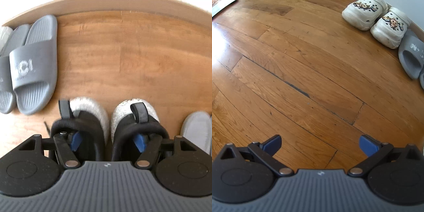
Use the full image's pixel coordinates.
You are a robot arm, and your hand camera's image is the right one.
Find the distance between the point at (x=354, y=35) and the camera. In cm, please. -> 31.8 centimeters
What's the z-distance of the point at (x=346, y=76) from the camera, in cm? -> 29.0 centimeters
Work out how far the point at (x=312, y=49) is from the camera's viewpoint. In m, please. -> 0.300 meters
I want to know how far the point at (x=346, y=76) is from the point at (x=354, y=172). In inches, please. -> 10.3 inches
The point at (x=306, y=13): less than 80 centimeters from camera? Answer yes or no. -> Yes
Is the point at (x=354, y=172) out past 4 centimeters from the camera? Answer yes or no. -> Yes
